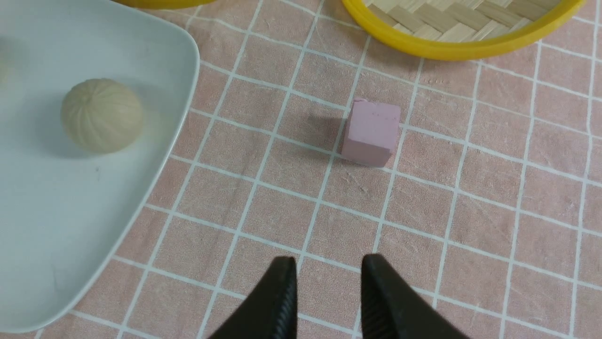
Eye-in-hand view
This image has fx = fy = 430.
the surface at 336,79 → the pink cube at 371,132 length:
73 mm
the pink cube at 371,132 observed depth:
295 mm
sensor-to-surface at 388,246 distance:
303 mm
